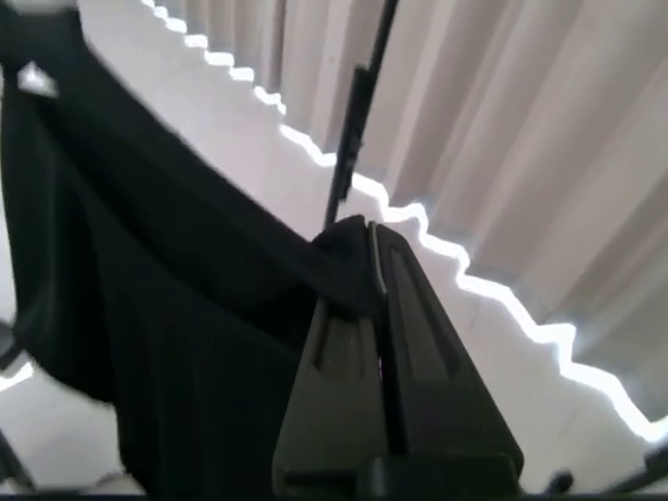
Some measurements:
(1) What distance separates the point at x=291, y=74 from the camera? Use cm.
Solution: 167.0 cm
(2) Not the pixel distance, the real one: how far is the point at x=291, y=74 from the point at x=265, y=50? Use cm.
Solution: 24.7 cm
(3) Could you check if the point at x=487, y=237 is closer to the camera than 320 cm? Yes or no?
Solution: yes
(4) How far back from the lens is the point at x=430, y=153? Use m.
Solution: 1.394 m
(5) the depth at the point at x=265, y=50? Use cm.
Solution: 181.7 cm
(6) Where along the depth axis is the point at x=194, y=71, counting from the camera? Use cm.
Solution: 200.6 cm
